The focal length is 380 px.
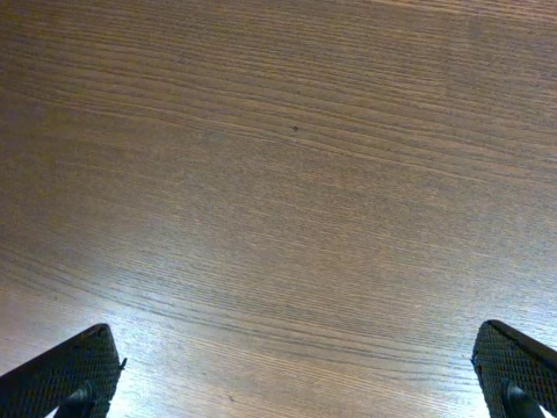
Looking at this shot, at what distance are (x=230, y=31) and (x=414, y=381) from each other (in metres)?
0.30

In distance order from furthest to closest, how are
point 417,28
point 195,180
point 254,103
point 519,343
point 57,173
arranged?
1. point 57,173
2. point 195,180
3. point 254,103
4. point 417,28
5. point 519,343

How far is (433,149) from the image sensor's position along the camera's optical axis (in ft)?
0.85

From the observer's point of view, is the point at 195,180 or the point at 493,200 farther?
the point at 195,180

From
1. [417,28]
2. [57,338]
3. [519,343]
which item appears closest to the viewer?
[519,343]

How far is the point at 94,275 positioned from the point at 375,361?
25.3cm

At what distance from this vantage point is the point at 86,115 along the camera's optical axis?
0.31m

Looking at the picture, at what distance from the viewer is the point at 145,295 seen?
335 millimetres

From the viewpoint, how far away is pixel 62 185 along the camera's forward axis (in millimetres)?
331

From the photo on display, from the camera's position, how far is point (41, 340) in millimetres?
370

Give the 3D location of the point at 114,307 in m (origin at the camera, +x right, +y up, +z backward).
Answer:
(-0.146, -0.088, -0.344)

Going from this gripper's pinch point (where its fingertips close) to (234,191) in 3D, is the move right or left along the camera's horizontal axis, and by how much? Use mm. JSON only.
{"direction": "left", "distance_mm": 38}

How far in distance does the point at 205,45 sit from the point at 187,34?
0.02m

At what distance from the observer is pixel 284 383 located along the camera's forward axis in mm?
322

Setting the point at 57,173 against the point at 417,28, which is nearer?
the point at 417,28

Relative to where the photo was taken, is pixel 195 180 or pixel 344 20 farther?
pixel 195 180

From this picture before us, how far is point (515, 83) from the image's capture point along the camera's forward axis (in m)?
0.24

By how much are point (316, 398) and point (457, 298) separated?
14.6 cm

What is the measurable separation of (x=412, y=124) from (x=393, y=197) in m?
0.05

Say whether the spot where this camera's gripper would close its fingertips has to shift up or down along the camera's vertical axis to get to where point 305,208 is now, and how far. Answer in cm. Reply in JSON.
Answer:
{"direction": "up", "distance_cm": 3.4}

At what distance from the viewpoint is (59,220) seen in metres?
0.34

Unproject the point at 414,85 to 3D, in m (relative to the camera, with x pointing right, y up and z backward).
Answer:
(0.094, 0.085, -0.255)

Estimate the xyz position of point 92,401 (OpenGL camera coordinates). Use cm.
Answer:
(-4.2, -4.3, -8.7)

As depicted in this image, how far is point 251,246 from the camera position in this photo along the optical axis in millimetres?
304

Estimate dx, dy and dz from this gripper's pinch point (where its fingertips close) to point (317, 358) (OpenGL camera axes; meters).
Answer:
(0.028, -0.090, -0.215)

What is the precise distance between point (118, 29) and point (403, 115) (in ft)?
0.73

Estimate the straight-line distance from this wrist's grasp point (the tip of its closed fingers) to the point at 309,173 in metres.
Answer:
0.20
